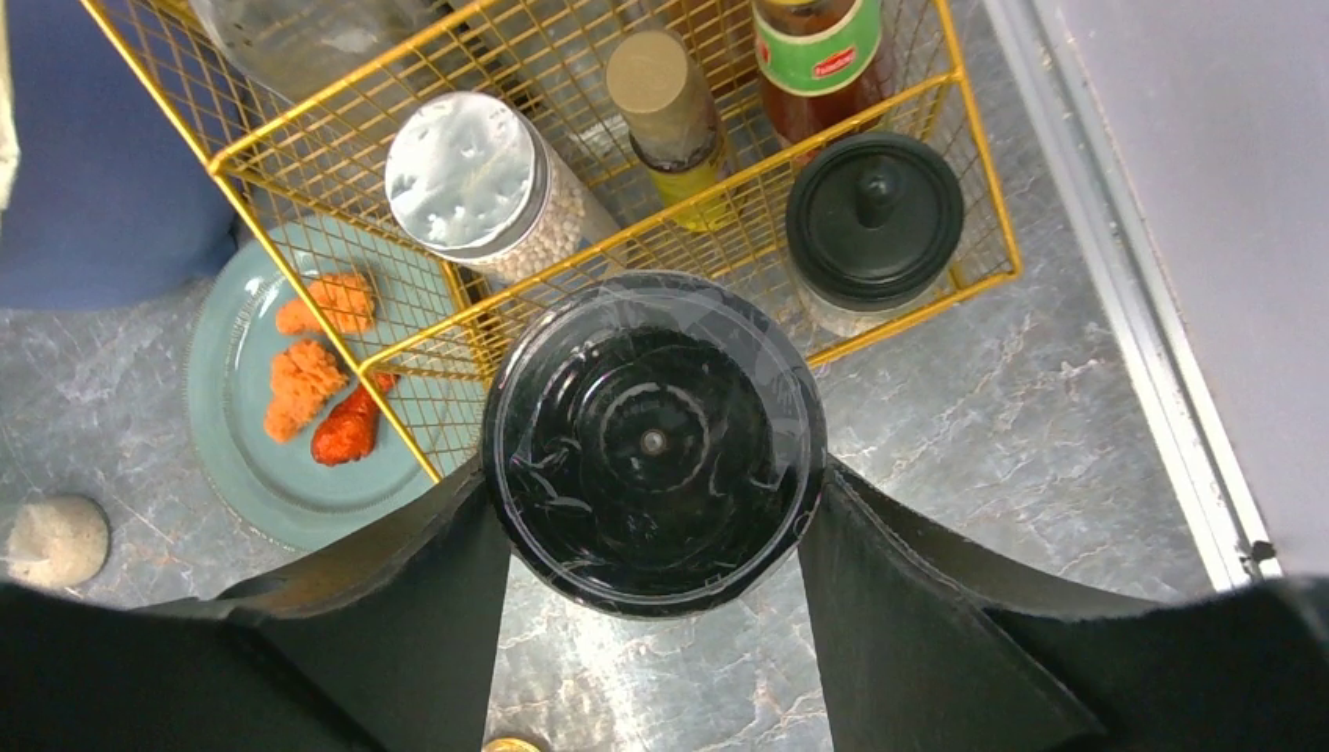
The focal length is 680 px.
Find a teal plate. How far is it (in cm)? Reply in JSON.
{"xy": [306, 502], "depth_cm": 44.1}
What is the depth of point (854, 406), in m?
0.385
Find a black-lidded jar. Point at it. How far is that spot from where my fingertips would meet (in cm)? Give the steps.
Where the fingertips would meet: pixel (654, 456), depth ≈ 14.9 cm
Black-lidded jar: pixel (873, 215), depth ≈ 22.6 cm
Ahead = object depth - fingertip depth = 22.6 - 14.9 = 7.7 cm
Right of the fingertips ≈ 7.3 cm
Down from the fingertips ≈ -7.1 cm
Total distance = √(ahead² + right² + down²) = √(7.7² + 7.3² + (-7.1)²) = 12.8 cm
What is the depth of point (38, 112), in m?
0.320
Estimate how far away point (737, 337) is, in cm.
12.6
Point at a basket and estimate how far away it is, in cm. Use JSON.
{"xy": [491, 58], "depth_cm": 24.3}
